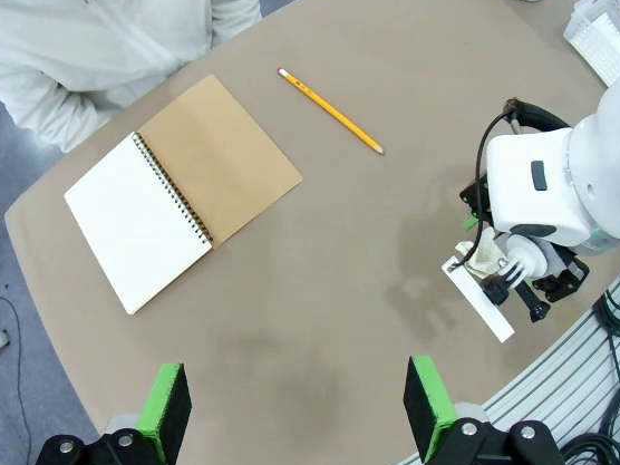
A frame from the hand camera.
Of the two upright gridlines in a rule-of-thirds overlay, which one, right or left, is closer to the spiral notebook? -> left
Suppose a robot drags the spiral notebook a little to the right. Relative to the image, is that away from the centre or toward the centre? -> toward the centre
